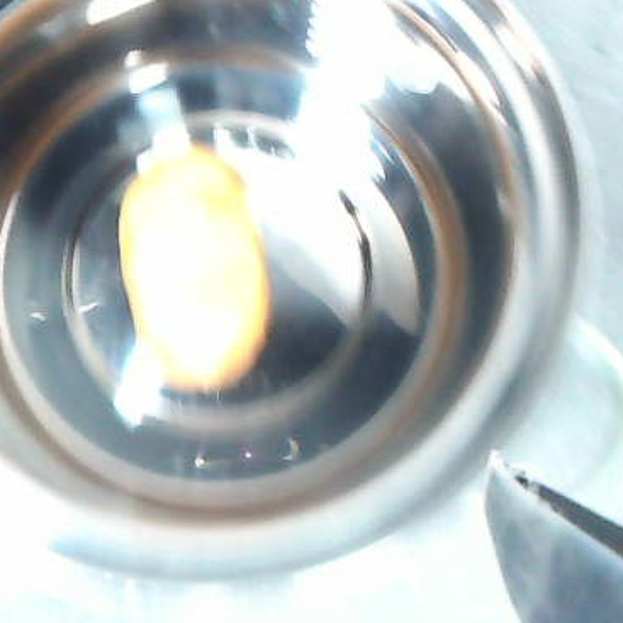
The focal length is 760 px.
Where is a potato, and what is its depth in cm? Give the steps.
Pixel: (194, 270)
Edges: (165, 156), (226, 386)
Size in the image = √((226 − 165)² + (386 − 156)²) = 238 px
Real size ≈ 8.6 cm
Distance from the camera = focal length × real size ÷ size in the image = 760 × 8.6 ÷ 238 = 27.5 cm
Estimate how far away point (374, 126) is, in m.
0.311
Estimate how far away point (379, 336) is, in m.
0.326
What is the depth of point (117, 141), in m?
0.324
